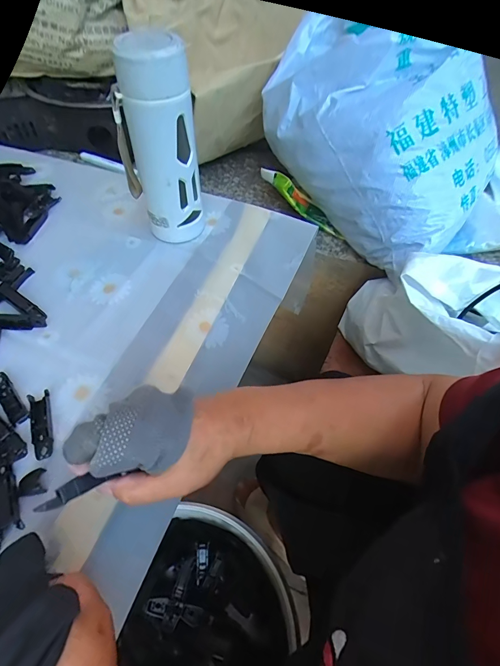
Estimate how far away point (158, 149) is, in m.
0.390
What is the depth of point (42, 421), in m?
0.332
